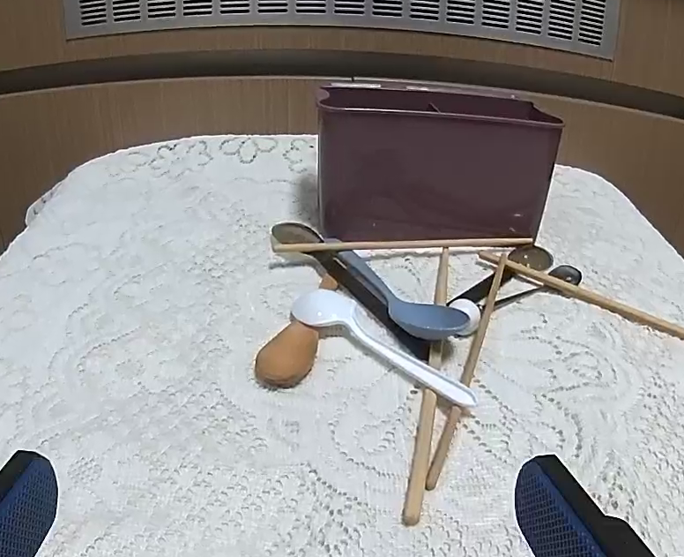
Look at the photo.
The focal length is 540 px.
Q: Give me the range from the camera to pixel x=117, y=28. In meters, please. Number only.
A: 0.488
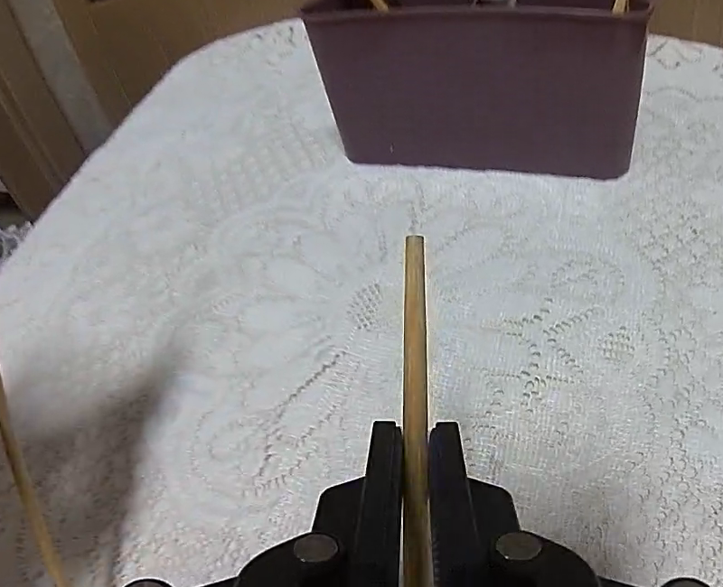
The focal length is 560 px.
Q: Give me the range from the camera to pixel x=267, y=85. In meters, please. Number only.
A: 0.452
